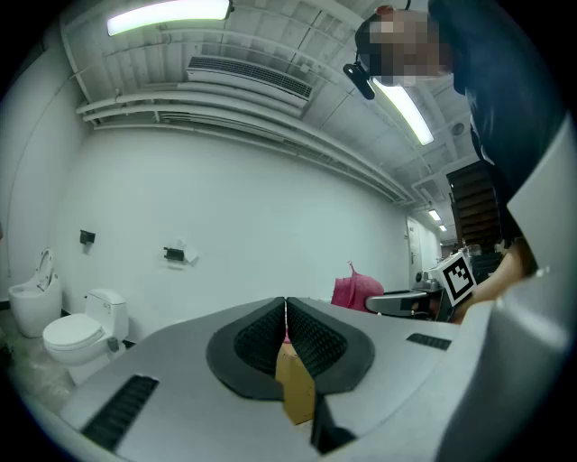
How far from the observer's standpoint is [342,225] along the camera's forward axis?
1870mm

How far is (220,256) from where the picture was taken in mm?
1157

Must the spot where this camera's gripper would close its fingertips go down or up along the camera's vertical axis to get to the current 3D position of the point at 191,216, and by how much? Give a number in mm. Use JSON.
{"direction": "up", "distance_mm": 188}

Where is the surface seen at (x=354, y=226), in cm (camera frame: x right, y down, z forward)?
(104.6, -5.5, 198.6)

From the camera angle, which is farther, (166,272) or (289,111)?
(289,111)

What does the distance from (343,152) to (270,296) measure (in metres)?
2.056

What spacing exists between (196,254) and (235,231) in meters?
0.413

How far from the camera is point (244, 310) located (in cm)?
8.0

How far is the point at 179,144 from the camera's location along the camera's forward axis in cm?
115.5

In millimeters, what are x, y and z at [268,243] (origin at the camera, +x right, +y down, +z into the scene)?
(-197, 130, 1372)

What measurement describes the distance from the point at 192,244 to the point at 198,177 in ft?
2.271

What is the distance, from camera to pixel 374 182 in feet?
7.391

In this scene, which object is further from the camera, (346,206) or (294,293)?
(346,206)

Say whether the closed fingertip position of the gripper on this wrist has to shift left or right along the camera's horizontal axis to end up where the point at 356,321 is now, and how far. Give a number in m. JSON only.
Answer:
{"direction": "right", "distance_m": 0.031}

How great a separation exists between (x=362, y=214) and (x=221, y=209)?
214.7 cm

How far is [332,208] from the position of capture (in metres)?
1.854

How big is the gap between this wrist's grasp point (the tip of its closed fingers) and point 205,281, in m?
1.263

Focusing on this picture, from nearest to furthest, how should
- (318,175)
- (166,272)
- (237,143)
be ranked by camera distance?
(166,272)
(237,143)
(318,175)

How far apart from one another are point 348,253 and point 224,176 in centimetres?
184.0

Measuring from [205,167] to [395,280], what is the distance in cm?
369.4

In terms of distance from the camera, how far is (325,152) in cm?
164.2

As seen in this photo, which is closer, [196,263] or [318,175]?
[196,263]

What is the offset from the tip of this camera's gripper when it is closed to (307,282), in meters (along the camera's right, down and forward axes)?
(0.221, 0.536, 1.349)

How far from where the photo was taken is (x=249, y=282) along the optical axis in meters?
1.214

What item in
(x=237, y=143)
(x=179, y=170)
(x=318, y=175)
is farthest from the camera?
(x=318, y=175)

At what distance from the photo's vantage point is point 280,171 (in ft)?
5.316

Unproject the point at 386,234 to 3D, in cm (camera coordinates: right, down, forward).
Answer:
(199.3, 7.4, 239.1)
